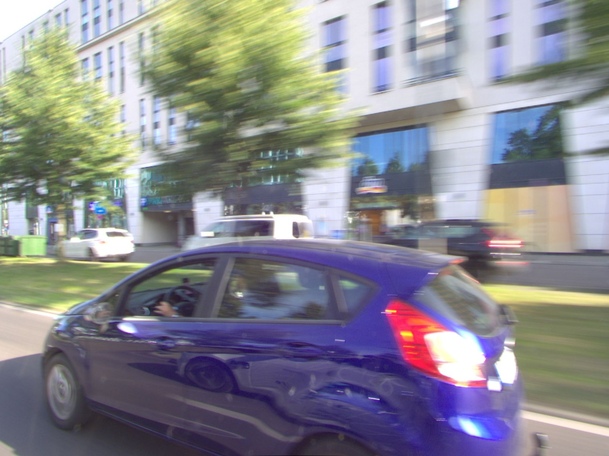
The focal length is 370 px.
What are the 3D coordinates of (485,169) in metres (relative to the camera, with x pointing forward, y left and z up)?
(19.31, -9.16, 2.84)

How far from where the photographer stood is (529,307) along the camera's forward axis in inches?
255

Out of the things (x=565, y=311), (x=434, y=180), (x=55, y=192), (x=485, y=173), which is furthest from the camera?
(x=485, y=173)

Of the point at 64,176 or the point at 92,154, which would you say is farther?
the point at 64,176

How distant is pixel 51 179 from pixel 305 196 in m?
14.2

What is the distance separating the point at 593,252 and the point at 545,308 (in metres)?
13.6

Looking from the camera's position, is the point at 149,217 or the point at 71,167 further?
the point at 149,217

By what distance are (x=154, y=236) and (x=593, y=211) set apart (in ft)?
110

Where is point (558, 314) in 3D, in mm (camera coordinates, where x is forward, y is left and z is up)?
(6091, -4080, -1337)

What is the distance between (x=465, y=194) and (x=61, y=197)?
19.2 m

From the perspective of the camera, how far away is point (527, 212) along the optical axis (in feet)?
60.6

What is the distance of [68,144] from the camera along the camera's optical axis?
566 inches

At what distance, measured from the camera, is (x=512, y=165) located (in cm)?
1880

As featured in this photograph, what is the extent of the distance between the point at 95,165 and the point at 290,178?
9601mm

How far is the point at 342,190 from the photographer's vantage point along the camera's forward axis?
76.6 ft

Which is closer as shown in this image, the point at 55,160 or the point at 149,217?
the point at 55,160

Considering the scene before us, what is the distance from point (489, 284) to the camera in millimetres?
8883

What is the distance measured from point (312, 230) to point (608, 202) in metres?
15.0

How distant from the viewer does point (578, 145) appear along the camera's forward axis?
17.3m

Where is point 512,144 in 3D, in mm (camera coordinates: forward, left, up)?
(18846, -10240, 3965)

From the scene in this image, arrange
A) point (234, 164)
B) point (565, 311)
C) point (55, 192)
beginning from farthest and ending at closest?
1. point (55, 192)
2. point (234, 164)
3. point (565, 311)

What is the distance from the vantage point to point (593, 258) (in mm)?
16345

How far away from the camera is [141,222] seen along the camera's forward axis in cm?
3420
